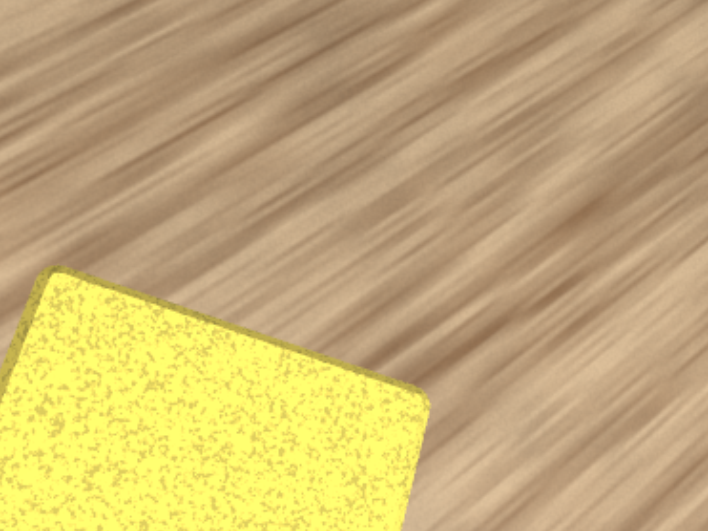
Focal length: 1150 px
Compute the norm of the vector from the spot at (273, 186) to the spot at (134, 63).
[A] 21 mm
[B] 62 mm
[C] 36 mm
[C]
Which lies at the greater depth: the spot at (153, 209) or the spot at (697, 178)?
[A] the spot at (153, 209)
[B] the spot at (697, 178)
[B]
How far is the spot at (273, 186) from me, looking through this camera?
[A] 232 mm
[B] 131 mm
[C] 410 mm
[A]
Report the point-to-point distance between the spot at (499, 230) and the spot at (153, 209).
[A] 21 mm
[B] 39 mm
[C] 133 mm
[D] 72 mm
[D]
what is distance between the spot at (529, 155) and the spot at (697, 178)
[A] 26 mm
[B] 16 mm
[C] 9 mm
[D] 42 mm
[D]
